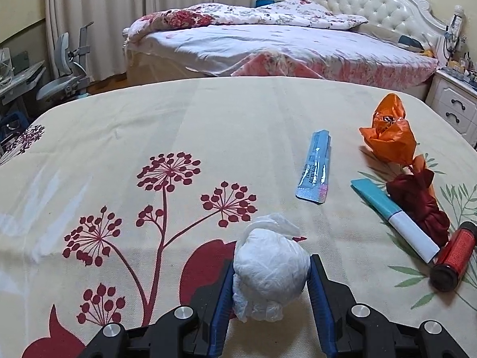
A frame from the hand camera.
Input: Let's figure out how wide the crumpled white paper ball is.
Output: 0.032 metres
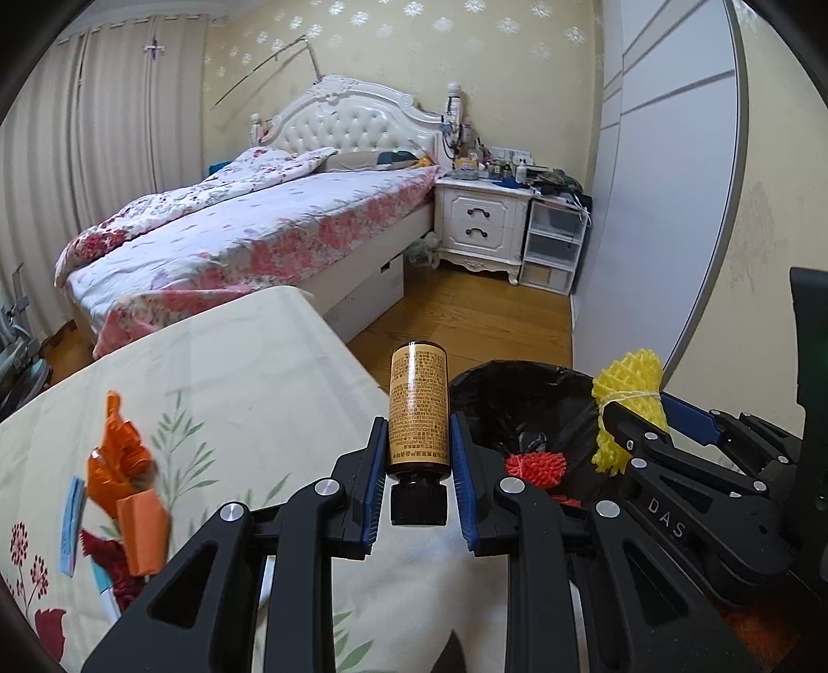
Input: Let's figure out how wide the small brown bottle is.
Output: 0.021 metres
